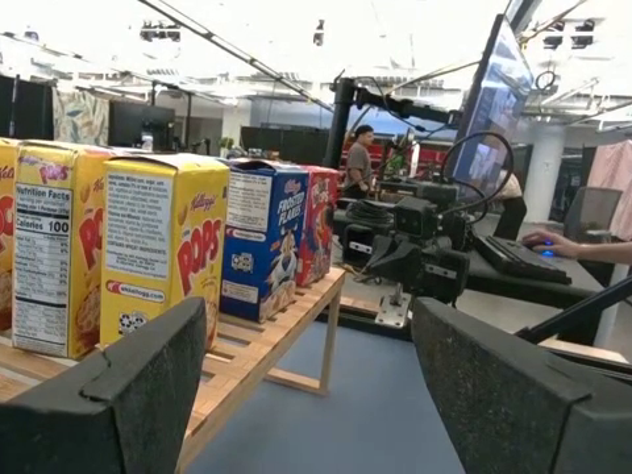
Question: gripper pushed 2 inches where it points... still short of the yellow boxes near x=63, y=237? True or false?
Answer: True.

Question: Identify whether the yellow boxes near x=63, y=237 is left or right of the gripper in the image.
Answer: Left.

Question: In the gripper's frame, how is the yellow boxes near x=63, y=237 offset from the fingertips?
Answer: 4.8 inches left, then 0.8 inches down, then 4.6 inches forward.

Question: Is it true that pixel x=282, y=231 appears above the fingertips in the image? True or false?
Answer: True.

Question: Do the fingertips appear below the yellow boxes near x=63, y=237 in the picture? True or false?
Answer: True.

